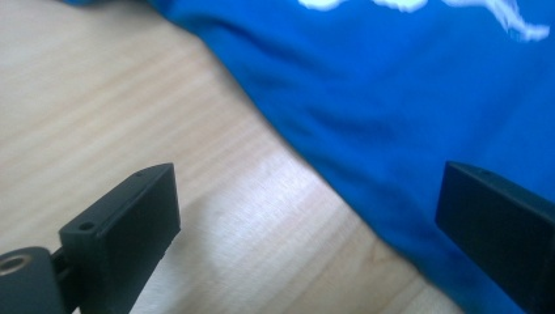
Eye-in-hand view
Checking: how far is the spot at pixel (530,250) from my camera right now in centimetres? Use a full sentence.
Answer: The spot at pixel (530,250) is at a depth of 6.3 cm.
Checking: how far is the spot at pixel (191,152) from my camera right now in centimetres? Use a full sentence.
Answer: The spot at pixel (191,152) is at a depth of 11.8 cm.
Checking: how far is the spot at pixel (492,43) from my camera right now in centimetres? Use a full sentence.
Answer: The spot at pixel (492,43) is at a depth of 14.1 cm.
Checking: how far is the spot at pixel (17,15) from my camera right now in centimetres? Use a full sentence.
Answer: The spot at pixel (17,15) is at a depth of 14.8 cm.
